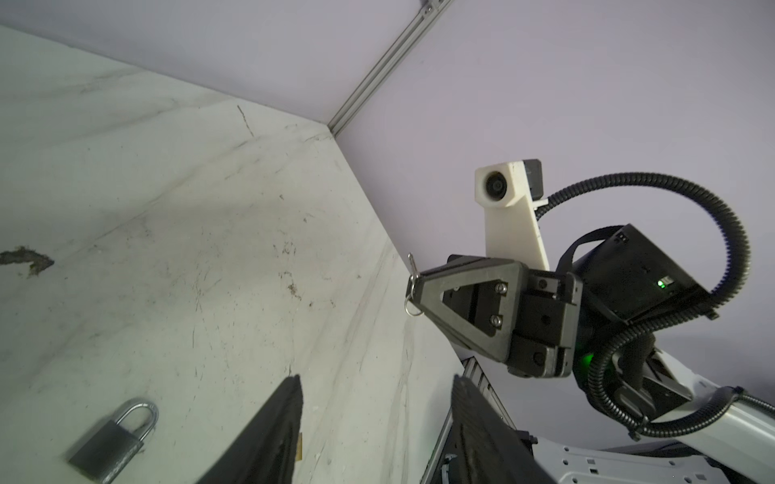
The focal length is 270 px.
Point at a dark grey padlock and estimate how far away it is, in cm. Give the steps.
Pixel: (111, 447)
Edge pixels: (103, 425), (134, 455)
Size in the image = √((134 - 103)² + (455 - 425)²) = 43 px
Physical size ≈ 3.2 cm
Distance from the camera = focal length × physical size / size in the image = 270 × 3.2 / 43 = 20.1 cm
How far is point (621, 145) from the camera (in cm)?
52.5
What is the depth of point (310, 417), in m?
0.337
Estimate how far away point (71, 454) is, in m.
0.199
